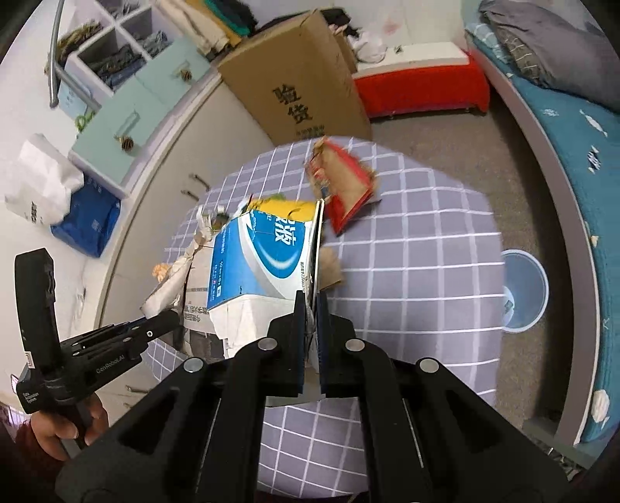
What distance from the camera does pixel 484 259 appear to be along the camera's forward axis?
20.0 cm

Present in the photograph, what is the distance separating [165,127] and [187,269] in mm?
836

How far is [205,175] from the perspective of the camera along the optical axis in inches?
31.99

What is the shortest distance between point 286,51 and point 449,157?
2.980 ft

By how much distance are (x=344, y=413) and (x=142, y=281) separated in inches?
26.29

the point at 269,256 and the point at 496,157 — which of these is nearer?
the point at 269,256

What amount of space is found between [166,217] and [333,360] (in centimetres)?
77.0

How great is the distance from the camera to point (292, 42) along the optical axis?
0.638 meters

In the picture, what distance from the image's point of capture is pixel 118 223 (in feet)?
1.871

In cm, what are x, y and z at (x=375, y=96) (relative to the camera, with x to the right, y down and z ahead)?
(34.7, -78.7, 112.5)

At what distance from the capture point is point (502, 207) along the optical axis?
80.6 cm

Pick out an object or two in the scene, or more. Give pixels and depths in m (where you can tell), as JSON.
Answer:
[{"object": "big cardboard box", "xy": [298, 74], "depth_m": 0.776}, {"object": "yellow bag", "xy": [283, 207], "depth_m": 0.276}, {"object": "round bin", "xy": [523, 290]}, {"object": "bed", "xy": [581, 136]}, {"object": "red bag", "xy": [345, 186], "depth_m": 0.251}, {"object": "red stool", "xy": [422, 85], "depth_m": 0.981}]

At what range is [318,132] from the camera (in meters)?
1.060

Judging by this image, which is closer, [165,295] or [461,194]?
[165,295]

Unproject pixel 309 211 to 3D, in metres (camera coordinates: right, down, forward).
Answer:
(-0.004, -0.031, 0.265)

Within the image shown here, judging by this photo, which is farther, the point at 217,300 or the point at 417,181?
the point at 417,181

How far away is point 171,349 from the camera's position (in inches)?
13.09

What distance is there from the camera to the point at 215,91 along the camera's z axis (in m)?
0.806
